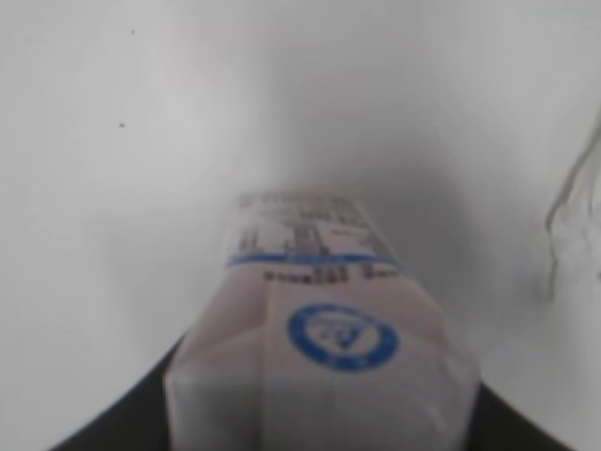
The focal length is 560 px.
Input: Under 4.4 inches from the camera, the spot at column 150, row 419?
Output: Yes.
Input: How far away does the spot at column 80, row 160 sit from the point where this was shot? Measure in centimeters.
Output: 18.0
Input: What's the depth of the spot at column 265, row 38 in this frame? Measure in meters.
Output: 0.172
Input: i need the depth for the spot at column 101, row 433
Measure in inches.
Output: 3.0
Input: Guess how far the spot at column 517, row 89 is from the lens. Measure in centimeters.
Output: 18.6
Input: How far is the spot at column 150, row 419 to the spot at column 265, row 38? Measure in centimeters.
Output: 12.5
